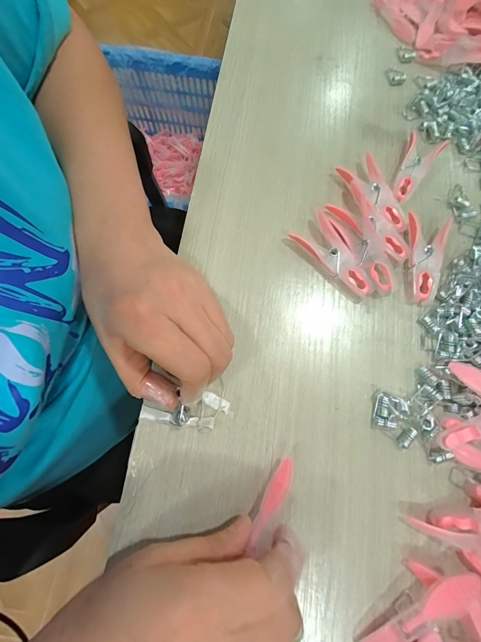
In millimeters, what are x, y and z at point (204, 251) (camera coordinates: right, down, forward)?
(-29, -59, 246)

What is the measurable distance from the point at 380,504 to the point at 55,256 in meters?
0.26

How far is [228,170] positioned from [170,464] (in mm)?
240

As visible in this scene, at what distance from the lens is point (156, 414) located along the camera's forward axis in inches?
8.61

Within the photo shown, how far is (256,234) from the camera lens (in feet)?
0.83

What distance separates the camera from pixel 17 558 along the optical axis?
11.90 inches

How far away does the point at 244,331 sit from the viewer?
0.23 metres

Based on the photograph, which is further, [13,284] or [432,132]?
[432,132]

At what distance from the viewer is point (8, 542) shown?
30.4cm

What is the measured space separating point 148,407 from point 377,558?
176 millimetres

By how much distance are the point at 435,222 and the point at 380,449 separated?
199mm

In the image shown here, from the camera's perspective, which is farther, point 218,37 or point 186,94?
point 218,37

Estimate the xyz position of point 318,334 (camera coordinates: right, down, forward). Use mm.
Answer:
(61, 9, 235)

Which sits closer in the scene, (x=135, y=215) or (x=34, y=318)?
(x=34, y=318)

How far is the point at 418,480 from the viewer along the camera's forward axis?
0.710 feet

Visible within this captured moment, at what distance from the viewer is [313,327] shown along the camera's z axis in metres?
0.24

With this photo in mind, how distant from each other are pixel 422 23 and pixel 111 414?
537mm

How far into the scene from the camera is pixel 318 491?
8.41 inches

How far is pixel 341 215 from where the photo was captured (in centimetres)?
24.6

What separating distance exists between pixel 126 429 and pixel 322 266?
272 mm

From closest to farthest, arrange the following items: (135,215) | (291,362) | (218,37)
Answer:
(135,215) → (291,362) → (218,37)

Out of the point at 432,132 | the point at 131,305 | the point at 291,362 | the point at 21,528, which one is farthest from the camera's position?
the point at 21,528

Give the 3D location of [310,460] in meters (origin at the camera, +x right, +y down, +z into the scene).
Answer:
(0.048, 0.094, 0.217)
